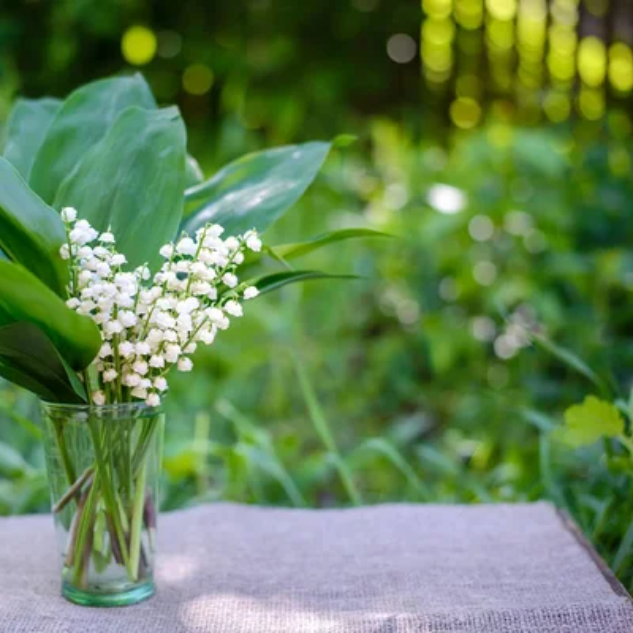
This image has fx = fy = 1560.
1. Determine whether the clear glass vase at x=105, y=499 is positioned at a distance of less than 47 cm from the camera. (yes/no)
No
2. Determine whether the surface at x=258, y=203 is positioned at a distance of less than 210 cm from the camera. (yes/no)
Yes
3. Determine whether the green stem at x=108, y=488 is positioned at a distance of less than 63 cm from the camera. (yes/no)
No
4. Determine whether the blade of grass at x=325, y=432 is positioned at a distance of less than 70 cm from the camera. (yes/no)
No
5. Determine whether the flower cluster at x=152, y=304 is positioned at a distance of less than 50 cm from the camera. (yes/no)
No
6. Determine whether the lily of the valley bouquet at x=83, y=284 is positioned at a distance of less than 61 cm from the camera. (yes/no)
No
